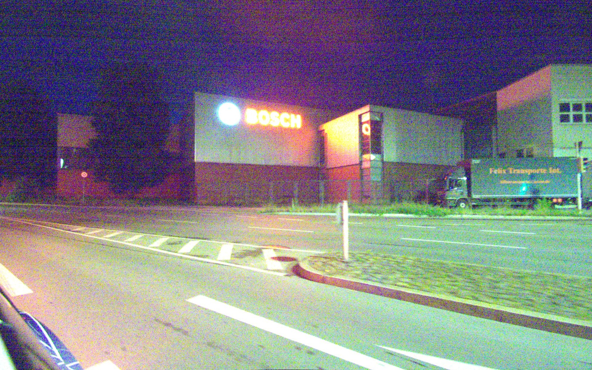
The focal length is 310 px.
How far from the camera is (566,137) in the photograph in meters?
24.9

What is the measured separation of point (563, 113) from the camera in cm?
2520

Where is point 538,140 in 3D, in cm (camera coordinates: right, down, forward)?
(2129, -362, 2656)

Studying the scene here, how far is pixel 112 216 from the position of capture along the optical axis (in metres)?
17.7

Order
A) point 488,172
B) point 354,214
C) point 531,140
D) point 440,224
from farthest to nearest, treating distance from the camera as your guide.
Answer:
1. point 531,140
2. point 488,172
3. point 354,214
4. point 440,224

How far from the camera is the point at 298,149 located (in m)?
37.6

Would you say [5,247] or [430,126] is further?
[430,126]

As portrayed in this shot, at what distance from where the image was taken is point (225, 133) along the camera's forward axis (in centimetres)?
3379

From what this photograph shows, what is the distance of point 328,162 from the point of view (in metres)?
36.4

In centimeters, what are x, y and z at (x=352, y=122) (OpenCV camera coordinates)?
(638, -627, 3228)

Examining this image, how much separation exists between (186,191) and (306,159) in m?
15.3

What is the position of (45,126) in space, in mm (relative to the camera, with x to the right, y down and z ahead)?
(-39094, -8797, 48880)

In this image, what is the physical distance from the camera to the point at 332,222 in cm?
1446

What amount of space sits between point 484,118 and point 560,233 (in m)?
28.2

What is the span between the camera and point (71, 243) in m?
8.97

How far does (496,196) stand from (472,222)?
426 inches

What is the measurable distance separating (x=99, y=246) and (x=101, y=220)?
337 inches

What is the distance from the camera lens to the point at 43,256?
713cm

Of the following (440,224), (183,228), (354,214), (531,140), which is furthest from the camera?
(531,140)

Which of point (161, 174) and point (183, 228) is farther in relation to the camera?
point (161, 174)

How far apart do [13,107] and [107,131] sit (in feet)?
74.3

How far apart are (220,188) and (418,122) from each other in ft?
73.4

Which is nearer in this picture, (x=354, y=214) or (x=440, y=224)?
(x=440, y=224)
